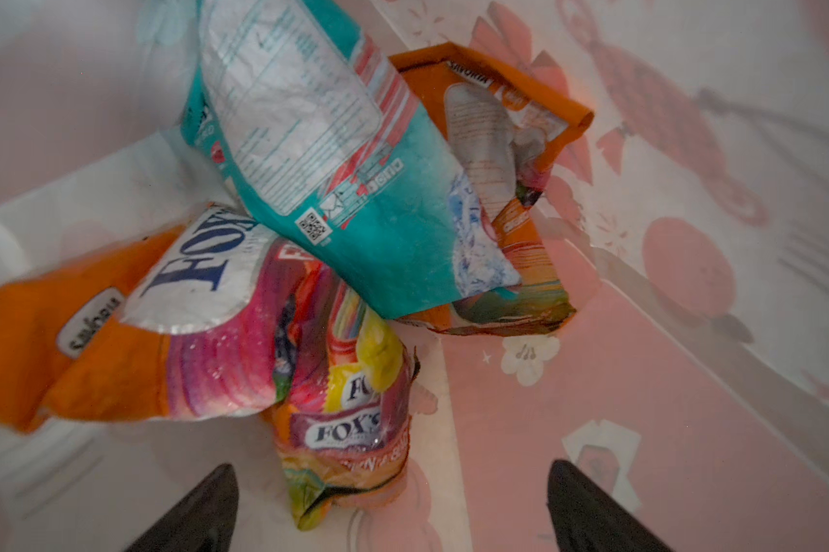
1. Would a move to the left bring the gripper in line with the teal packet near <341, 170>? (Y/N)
Y.
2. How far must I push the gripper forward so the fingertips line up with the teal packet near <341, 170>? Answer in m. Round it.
The remaining forward travel before the fingers are even with the teal packet near <341, 170> is 0.06m.
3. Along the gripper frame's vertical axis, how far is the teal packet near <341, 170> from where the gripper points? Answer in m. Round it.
The up/down offset of the teal packet near <341, 170> from the tool axis, in the gripper's own frame, is 0.07m up.
